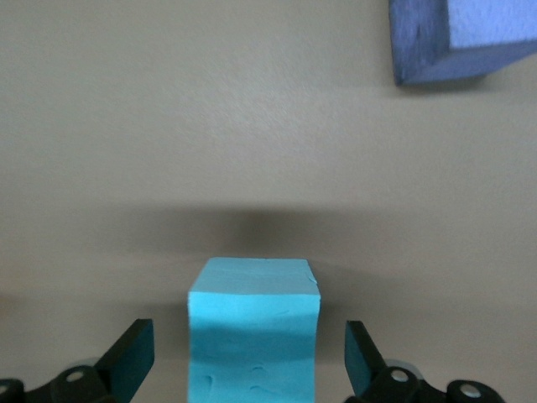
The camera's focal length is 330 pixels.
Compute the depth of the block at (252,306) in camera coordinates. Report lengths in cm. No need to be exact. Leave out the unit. 15
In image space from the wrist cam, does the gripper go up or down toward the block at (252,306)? up
